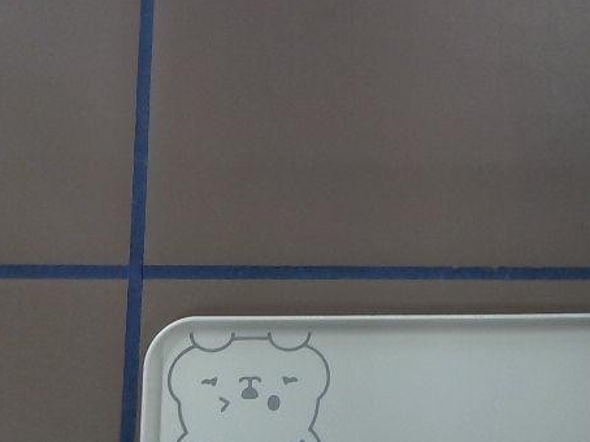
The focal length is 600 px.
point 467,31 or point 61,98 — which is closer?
point 61,98

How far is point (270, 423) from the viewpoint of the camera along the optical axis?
0.425 metres

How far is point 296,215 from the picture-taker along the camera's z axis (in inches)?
17.78

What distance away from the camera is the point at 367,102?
18.49 inches

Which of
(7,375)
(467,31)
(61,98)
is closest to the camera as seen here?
(7,375)

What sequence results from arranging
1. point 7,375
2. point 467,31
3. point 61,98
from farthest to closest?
1. point 467,31
2. point 61,98
3. point 7,375

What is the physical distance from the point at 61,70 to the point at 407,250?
11.43 inches

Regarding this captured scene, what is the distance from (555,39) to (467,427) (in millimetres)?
317

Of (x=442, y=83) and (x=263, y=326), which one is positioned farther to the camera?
(x=442, y=83)

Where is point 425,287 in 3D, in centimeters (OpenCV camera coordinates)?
(9.8, 5.0, 45.0)

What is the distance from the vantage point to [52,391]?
1.377ft

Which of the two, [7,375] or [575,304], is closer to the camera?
[7,375]

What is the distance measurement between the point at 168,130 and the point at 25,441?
237mm

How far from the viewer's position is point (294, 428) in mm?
425

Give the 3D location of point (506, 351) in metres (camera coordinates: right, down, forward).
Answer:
(0.157, 0.097, 0.444)

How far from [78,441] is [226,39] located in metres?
0.309

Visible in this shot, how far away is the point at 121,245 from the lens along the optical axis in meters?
0.439

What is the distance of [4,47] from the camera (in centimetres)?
45.6

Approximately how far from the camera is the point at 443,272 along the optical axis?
0.453 m

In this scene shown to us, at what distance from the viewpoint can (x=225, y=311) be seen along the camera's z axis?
43.6 cm

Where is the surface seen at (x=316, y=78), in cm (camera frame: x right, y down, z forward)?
(1.7, -11.0, 47.0)

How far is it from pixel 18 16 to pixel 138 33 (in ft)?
0.290

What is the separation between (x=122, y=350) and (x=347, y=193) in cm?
19.8
